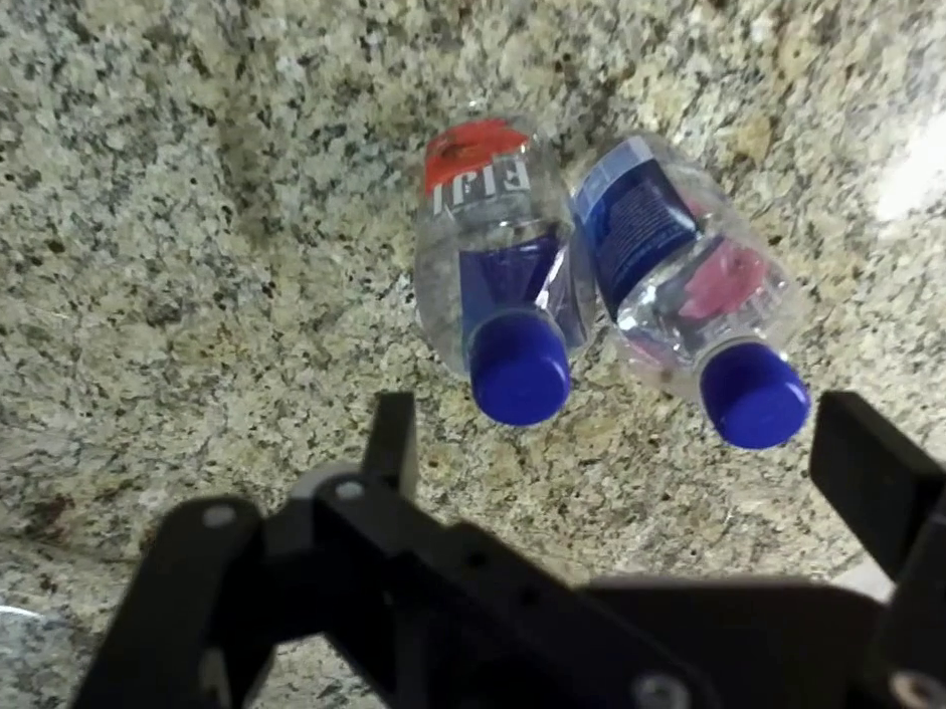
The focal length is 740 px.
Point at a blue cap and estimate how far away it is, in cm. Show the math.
Position in the image: (756, 399)
Opposite edges: (719, 353), (785, 440)
Size in pixels = √((785 - 719)² + (440 - 353)²) = 109 px
Physical size ≈ 3.4 cm
Depth = focal length × physical size / size in pixels = 740 × 3.4 / 109 = 23.1 cm
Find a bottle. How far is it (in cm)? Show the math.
Position in the image: (707, 305)
Opposite edges: (622, 351), (760, 242)
Size in pixels = √((760 - 622)² + (351 - 242)²) = 176 px
Physical size ≈ 6.3 cm
Depth = focal length × physical size / size in pixels = 740 × 6.3 / 176 = 26.5 cm
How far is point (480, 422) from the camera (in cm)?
45.9
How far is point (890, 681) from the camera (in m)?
0.070
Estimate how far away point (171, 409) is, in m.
0.441
